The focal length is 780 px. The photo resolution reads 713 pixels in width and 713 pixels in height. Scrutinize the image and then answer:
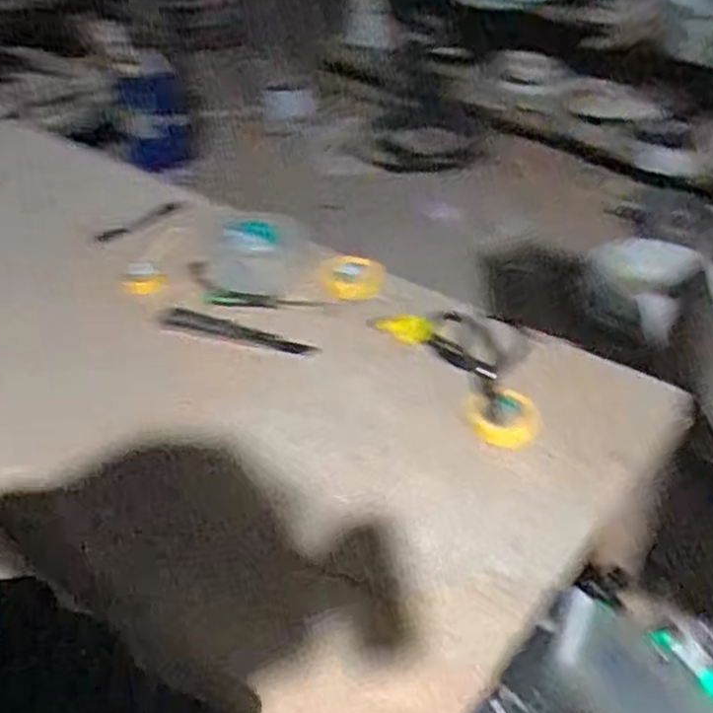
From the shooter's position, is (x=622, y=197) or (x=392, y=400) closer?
(x=392, y=400)

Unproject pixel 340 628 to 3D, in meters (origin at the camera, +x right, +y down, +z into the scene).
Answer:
(-0.012, 0.214, 0.608)

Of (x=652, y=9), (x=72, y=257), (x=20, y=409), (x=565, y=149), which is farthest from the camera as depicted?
(x=565, y=149)

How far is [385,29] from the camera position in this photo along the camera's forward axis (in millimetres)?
2416

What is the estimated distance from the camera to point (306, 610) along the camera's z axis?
0.62 m

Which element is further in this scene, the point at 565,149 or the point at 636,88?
the point at 565,149

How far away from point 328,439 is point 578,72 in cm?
174.5

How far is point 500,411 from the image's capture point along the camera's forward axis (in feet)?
2.43

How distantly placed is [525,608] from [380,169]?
91.88 inches

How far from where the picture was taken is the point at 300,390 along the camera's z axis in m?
0.81

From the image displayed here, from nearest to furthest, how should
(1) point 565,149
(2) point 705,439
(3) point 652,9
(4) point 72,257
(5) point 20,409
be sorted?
(2) point 705,439
(4) point 72,257
(5) point 20,409
(3) point 652,9
(1) point 565,149

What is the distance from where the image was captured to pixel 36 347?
105.8cm

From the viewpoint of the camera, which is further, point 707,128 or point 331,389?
point 707,128

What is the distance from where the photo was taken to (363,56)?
2.73 metres

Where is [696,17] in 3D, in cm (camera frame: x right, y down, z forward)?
(81.5, -81.1, 189.0)

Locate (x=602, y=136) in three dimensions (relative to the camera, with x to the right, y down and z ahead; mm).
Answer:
(731, -653, 2341)

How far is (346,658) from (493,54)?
193.5 cm

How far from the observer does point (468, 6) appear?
1.88 m

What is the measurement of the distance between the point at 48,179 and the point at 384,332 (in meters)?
0.49

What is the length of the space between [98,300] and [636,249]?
170.5 cm

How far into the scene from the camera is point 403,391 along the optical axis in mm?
795

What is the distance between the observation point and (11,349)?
41.74 inches

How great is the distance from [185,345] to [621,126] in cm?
187.5
